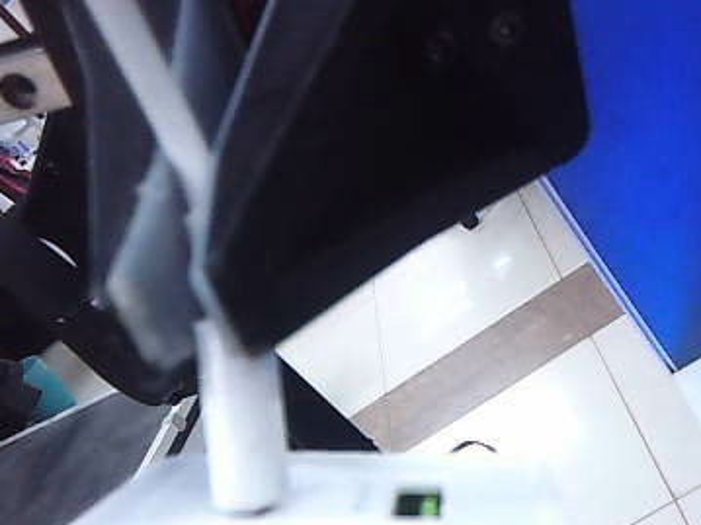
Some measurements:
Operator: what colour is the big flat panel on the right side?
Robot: it's bright blue.
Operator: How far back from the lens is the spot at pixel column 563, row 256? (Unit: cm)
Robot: Roughly 243.8 centimeters
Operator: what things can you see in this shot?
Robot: i can see black gripper parts, a white cylinder, a white surface with a small green and black patch, a tiled floor and a big panel on the right.
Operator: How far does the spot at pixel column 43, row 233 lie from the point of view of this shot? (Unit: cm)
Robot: Roughly 43.8 centimeters
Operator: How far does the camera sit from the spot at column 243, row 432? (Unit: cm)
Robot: Roughly 8.3 centimeters
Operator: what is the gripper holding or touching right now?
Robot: a white cylindrical object
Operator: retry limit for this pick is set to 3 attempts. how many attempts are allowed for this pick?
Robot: 3 attempts
